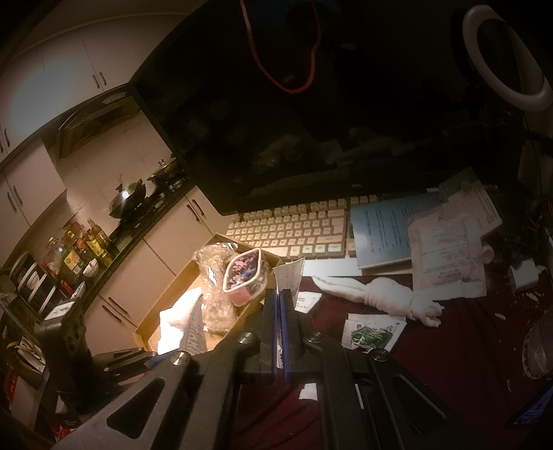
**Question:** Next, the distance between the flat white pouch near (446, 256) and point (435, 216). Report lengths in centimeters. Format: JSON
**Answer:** {"value_cm": 6.1}

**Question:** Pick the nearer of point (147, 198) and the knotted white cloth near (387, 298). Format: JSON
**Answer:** {"value": "knotted white cloth near (387, 298)"}

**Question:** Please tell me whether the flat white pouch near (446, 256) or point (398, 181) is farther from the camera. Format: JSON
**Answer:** {"value": "point (398, 181)"}

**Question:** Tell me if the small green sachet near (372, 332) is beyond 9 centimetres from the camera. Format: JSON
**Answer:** {"value": true}

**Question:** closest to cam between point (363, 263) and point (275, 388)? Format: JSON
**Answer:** {"value": "point (275, 388)"}

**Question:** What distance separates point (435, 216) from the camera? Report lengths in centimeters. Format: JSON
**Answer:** {"value_cm": 24.1}

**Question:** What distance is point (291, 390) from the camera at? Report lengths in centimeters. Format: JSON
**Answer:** {"value_cm": 21.9}

